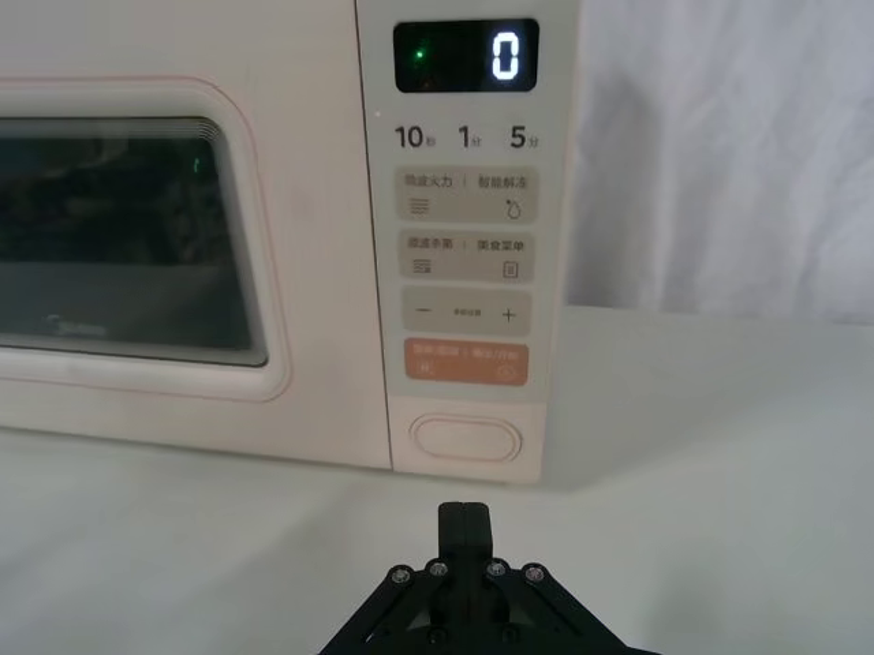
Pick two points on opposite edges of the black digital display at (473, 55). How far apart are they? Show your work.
Real size ≈ 5.2 cm
Endpoints: (395, 55), (537, 55)
Size in pixels = 537 − 395 = 142 px
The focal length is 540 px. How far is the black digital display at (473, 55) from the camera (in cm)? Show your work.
Depth = focal length × real size / size in pixels = 540 × 5.2 / 142 = 19.8 cm
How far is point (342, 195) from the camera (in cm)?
22.8
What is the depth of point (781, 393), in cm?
37.8
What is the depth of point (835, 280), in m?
0.520
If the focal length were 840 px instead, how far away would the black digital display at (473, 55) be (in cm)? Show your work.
Depth = focal length × real size / size in pixels = 840 × 5.2 / 142 = 30.8 cm
